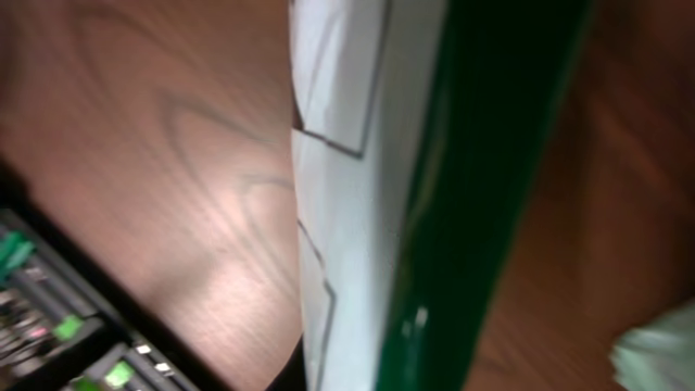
1. Roughly how far is the spot at <142, 213> from the spot at <535, 335> in the actual scene? Report lengths in mm. Roughly is fine. Don't use digits.
three hundred thirty-six millimetres
2. Tell me how far into the scene the spot at <665, 180> sits, measured from the camera. Report lengths in mm. Roughly is fine. Don't use digits.
two hundred seventy millimetres
3. Tell me the distance between the camera and the spot at <104, 211>. Report lengths in mm. Roughly is fine. Don't use digits.
three hundred twenty-five millimetres
4. Tell me the distance between the camera and the spot at <535, 335>. Report lengths in mm. Roughly is fine. Don't use digits.
seventy millimetres
5. Depth of the spot at <28, 375> from the viewer? Report lengths in mm. Roughly is fine. Don't use digits.
two hundred sixty-six millimetres
